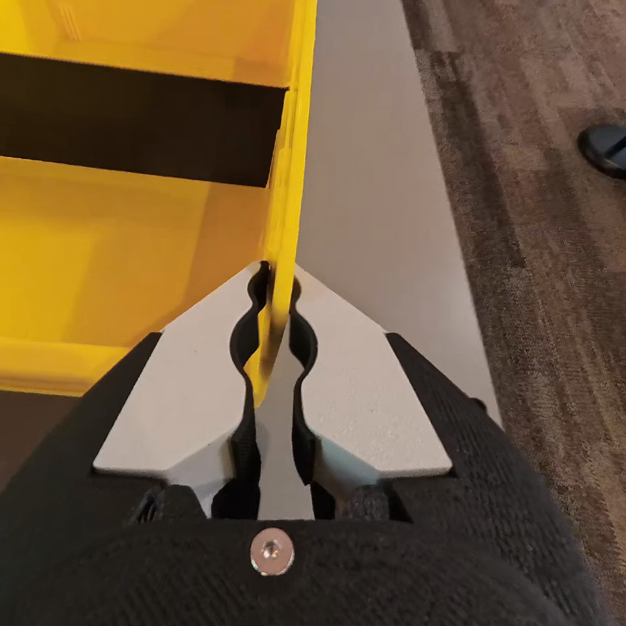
From this vantage point, how far off is the surface at (x=378, y=9) (cm)? Tell me briefly.
Roughly 35.8 cm from the viewpoint.
From this vantage point, how far off is the surface at (x=359, y=145) (cm)? Tell me briefly.
Roughly 28.4 cm from the viewpoint.
From this vantage point, how far off is the surface at (x=518, y=213) (cm)? Tell me briefly.
Roughly 124.8 cm from the viewpoint.
From this vantage point, how far off is the surface at (x=63, y=178) (cm)? Tell me briefly.
Roughly 22.0 cm from the viewpoint.
From this vantage point, how far off is the surface at (x=493, y=297) (cm)? Tell me briefly.
Roughly 110.8 cm from the viewpoint.
From this vantage point, how far off is the surface at (x=171, y=142) (cm)? Tell me briefly.
Roughly 20.6 cm from the viewpoint.
Find the distance between the surface at (x=378, y=9) and the surface at (x=63, y=178). [cm] Tell me briefly.
Roughly 33.9 cm in a straight line.
